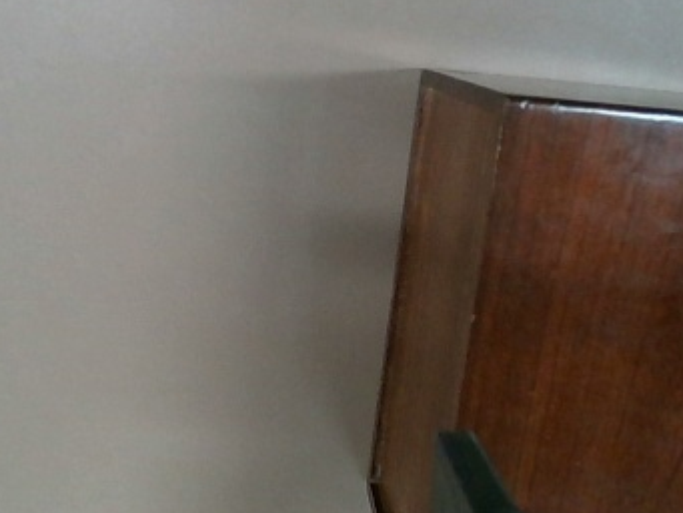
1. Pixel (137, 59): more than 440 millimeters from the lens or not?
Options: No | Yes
Yes
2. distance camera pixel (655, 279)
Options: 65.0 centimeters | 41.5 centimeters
41.5 centimeters
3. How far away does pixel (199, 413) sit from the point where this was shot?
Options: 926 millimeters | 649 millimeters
649 millimeters
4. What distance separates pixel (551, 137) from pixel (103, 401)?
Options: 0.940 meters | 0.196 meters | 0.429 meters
0.429 meters
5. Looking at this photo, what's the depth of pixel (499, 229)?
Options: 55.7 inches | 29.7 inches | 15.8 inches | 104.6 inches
15.8 inches
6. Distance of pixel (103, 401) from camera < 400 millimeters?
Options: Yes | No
No
